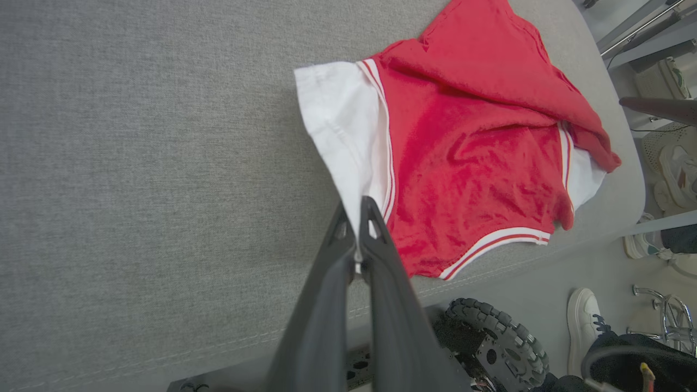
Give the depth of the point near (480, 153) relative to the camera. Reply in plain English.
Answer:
I'd estimate 247mm.
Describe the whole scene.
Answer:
A dark two-fingered gripper is pinching the white edge of a red garment with striped trim, which lies on a grey fabric surface. Below and beside the surface are a chunky black wheel, some shoes and parts of people on a pale floor.
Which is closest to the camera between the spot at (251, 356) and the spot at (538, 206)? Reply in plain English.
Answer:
It's the spot at (251, 356).
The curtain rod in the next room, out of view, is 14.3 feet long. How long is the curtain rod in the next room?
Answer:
The curtain rod in the next room is 14.3 feet long.
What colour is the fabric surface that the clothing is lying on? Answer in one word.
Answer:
Grey
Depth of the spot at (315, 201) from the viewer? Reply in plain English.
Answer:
Looks like 190mm.
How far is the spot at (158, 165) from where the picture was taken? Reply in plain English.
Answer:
It's 153mm away.
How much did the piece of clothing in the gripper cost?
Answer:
Can't tell from the photo.
